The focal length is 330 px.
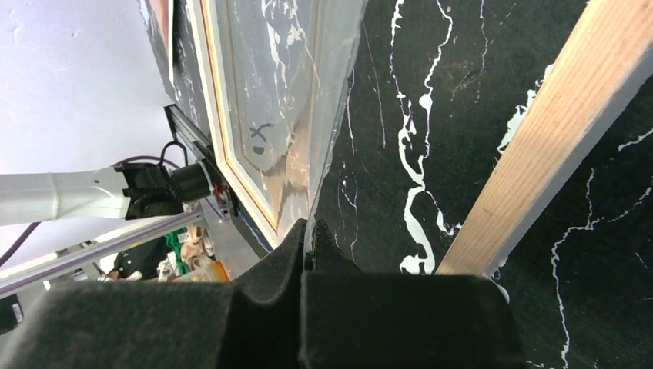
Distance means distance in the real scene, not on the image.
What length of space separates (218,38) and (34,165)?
627mm

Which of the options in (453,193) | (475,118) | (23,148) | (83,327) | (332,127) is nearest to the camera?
(83,327)

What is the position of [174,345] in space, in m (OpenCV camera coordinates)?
(-0.014, 0.014, 0.030)

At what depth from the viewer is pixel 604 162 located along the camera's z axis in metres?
0.10

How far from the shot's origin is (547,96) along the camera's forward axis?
8.5 centimetres

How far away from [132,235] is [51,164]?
234mm

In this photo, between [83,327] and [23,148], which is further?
[23,148]

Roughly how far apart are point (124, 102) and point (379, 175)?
738 millimetres

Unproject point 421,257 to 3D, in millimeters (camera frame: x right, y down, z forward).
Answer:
(52, 38, 183)

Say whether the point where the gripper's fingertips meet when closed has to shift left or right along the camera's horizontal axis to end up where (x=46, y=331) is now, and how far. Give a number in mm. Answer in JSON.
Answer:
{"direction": "left", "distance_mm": 18}

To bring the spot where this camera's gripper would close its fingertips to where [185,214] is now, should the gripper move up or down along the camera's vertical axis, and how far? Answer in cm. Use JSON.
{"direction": "down", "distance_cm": 5.2}

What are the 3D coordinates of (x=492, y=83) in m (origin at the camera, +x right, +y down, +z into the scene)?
(0.058, -0.037, 0.117)

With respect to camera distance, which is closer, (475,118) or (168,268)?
(475,118)

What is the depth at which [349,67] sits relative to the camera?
179mm

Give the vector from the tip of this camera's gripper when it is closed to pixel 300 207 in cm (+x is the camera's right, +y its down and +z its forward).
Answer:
(-1.6, 0.0, 15.6)

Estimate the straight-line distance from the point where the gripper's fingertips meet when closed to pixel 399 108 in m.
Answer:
0.07

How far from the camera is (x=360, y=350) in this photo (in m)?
0.03

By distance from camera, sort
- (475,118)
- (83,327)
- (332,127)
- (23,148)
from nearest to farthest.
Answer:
(83,327)
(475,118)
(332,127)
(23,148)

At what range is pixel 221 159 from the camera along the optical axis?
42.4 cm

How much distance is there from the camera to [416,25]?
0.13 m

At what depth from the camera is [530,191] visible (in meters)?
0.10

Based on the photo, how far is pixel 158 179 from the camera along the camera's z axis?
0.52 metres

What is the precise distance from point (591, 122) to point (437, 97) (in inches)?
2.57

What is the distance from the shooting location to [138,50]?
0.69 meters

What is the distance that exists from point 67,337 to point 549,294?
14.8cm

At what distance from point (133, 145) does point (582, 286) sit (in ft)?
2.84
